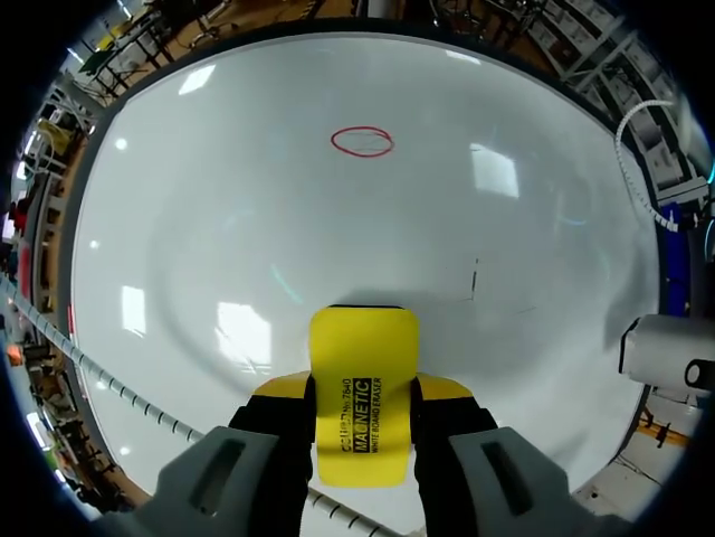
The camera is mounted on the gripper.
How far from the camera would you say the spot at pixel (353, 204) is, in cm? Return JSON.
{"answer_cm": 13.0}
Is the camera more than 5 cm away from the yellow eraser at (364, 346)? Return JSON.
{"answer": true}
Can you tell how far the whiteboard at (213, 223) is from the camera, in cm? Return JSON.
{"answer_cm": 12.7}
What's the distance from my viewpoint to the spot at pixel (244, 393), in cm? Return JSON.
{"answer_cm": 12.2}
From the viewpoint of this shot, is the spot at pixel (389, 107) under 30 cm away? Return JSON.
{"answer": true}
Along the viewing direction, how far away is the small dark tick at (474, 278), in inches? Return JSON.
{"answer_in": 5.1}
